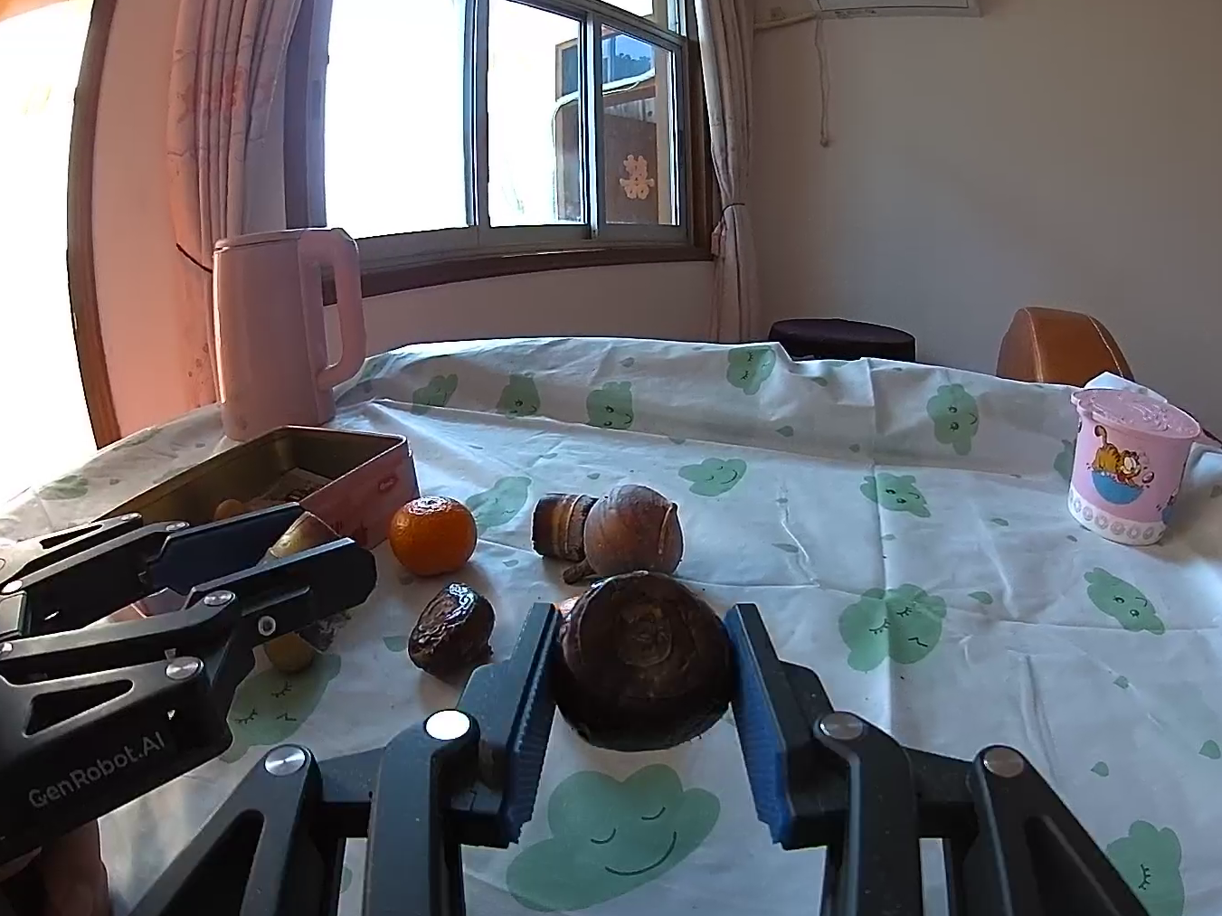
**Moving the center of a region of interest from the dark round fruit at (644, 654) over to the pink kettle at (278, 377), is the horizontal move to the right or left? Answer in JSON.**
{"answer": "left"}

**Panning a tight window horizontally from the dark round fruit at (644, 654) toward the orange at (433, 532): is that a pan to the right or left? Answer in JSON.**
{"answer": "left"}

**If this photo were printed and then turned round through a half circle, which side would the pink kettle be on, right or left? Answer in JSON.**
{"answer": "right"}

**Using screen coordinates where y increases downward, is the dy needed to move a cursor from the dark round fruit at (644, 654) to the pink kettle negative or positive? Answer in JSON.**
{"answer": "negative"}

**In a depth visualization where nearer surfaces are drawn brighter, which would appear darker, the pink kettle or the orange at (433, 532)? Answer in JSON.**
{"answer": "the pink kettle"}

